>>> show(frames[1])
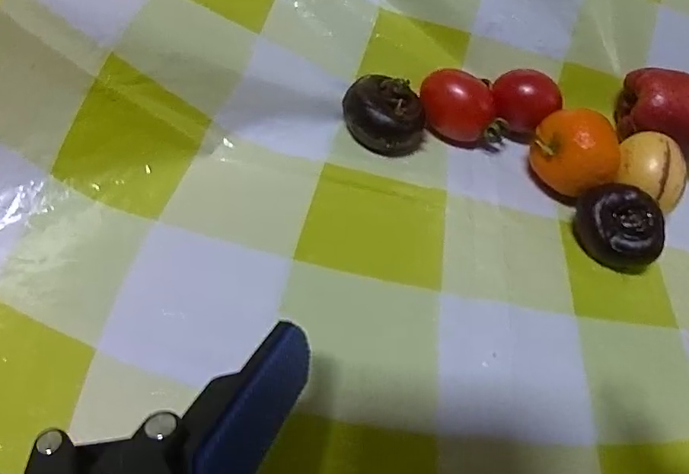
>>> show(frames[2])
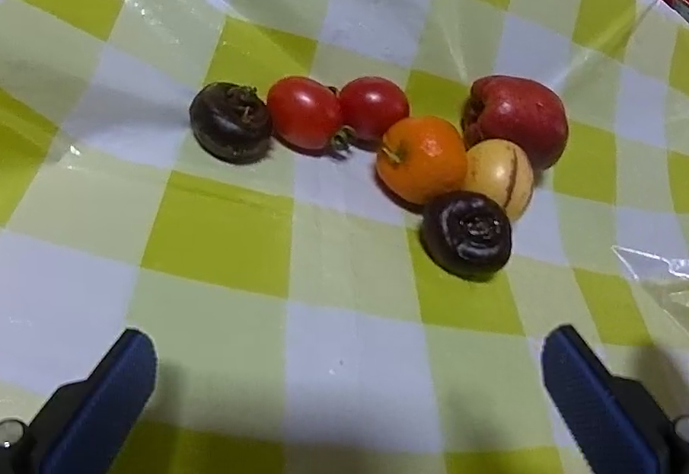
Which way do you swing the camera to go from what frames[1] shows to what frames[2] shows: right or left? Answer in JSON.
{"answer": "right"}

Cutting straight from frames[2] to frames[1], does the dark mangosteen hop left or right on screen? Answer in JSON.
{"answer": "right"}

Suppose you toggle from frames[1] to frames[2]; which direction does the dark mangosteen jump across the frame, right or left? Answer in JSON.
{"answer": "left"}

